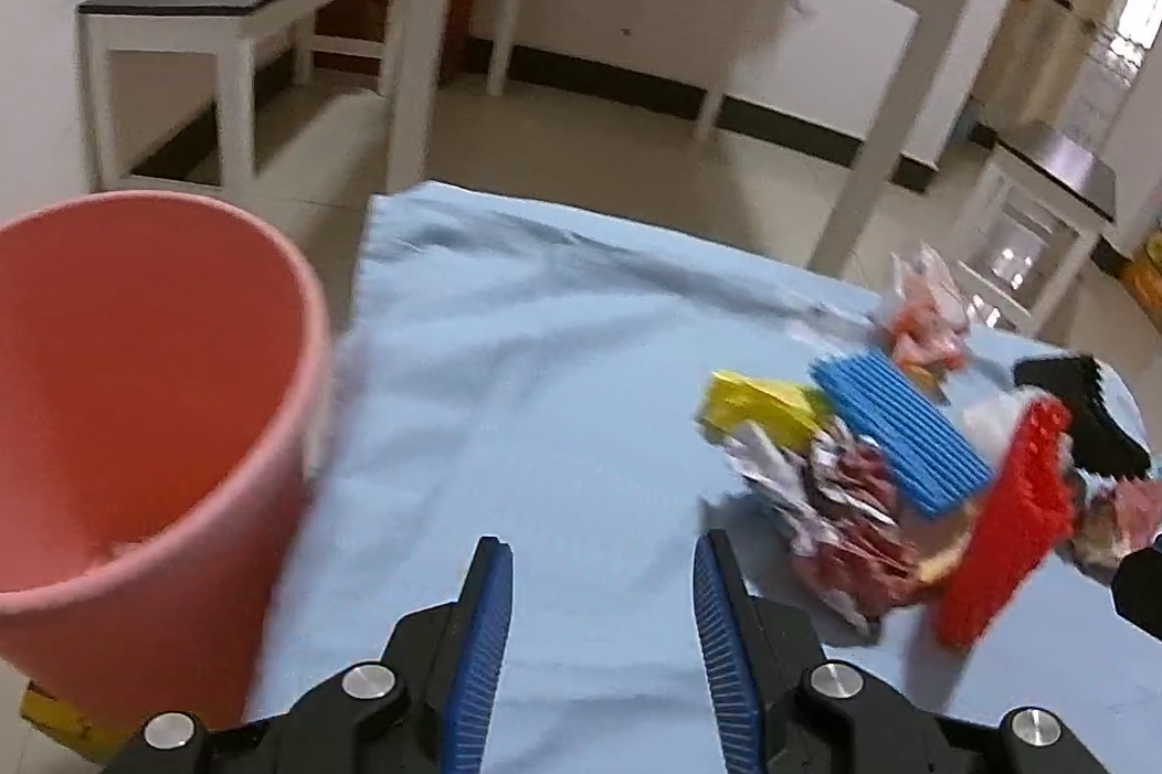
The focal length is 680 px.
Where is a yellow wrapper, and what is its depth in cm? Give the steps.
Position in the image: (760, 403)
Endpoints: (698, 405), (830, 419)
Size in the image = √((830 - 698)² + (419 - 405)²) = 133 px
True size ≈ 5.8 cm
Distance = focal length · true size / size in the image = 680 · 5.8 / 133 = 29.7 cm
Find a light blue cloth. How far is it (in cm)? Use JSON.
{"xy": [553, 358], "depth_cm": 29.7}
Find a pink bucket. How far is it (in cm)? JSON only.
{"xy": [81, 412], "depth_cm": 28.7}
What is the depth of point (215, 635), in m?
0.195
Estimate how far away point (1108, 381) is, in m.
0.407
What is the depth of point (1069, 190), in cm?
110.2
